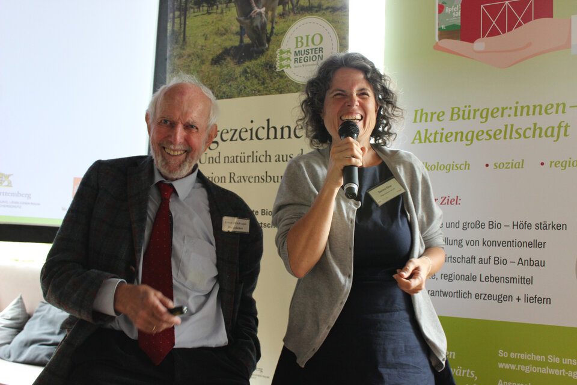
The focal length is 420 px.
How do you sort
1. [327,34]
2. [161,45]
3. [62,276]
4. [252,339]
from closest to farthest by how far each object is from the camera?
[62,276]
[252,339]
[327,34]
[161,45]

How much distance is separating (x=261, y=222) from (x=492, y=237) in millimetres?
1352

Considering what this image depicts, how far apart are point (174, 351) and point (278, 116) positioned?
163 centimetres

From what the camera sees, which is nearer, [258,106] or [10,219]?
[258,106]

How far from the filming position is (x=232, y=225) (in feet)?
5.79

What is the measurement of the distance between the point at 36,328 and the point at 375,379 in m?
2.81

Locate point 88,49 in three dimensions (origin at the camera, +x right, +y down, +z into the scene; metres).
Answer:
(-1.70, -1.21, 3.57)

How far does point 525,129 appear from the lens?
217cm

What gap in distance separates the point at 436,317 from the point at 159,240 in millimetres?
1060

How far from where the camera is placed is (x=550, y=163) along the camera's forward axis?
2133 millimetres

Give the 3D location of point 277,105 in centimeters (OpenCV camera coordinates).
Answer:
(-7, -56, 271)

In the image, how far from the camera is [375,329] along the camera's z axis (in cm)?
136

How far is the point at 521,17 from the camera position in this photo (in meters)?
2.16

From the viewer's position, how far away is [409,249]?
1.49 m

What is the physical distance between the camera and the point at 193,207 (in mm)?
1777

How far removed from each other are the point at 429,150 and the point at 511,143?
1.35 feet

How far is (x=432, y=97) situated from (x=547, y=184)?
2.45ft

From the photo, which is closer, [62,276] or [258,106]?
[62,276]

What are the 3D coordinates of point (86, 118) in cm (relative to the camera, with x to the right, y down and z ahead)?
(-169, -62, 353)

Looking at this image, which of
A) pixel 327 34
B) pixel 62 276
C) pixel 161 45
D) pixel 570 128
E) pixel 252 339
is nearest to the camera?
pixel 62 276

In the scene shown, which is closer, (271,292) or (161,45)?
(271,292)

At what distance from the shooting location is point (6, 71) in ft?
12.0

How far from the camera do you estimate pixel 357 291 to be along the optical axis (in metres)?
1.41
